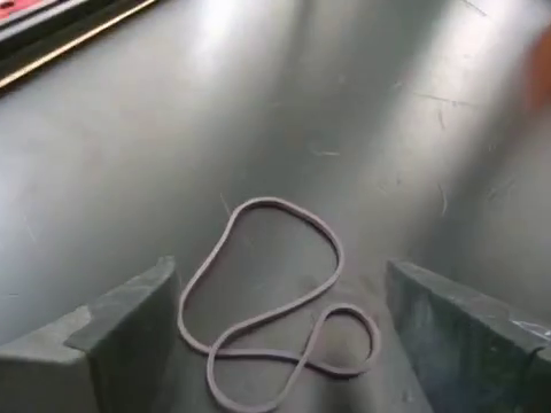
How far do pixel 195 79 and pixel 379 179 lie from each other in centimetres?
11.6

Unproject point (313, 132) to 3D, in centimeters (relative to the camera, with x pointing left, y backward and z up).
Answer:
(-1.9, -18.9, 3.7)

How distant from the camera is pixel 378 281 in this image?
0.456ft

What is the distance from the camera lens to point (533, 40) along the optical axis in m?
0.285

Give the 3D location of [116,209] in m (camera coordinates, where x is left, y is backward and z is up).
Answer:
(0.064, -0.146, -0.001)

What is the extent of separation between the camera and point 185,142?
174 mm

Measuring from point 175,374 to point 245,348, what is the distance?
23 millimetres

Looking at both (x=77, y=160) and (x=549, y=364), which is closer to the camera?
(x=549, y=364)

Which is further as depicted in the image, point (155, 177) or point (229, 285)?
point (155, 177)

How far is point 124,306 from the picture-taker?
0.235ft

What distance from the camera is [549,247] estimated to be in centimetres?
15.9

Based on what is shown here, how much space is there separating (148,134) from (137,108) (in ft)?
0.073

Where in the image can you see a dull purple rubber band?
(271, 301)

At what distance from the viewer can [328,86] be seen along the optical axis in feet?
0.712

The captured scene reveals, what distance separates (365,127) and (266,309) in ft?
0.374

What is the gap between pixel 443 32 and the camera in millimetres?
278

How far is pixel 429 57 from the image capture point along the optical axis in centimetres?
25.2

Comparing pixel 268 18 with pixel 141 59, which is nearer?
pixel 141 59
